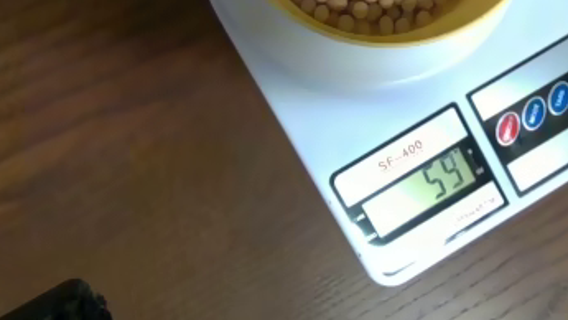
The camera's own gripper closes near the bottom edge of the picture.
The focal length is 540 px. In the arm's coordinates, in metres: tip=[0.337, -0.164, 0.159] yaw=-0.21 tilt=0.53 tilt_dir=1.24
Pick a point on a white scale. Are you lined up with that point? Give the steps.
White scale: pixel (433, 154)
Going straight down, the gripper lands at: (320, 218)
Gap right in the image ≈ 0.052 m
Gap up in the image ≈ 0.031 m
Image right, in the arm's axes = (cos(yaw), sin(yaw)) = (cos(-0.21), sin(-0.21)) = (0.978, -0.208)
Image up, in the arm's axes = (-sin(yaw), cos(yaw)) = (0.208, 0.978)
Move = gap right × image right + gap up × image up = 0.052 × (0.978, -0.208) + 0.031 × (0.208, 0.978) = (0.057, 0.020) m
Target = tip + move = (0.337, -0.164) + (0.057, 0.020) = (0.394, -0.144) m
Length of the move = √(0.057² + 0.020²) = 0.060 m
Lined up (within 0.02 m)? 0.060 ≥ 0.02, so no
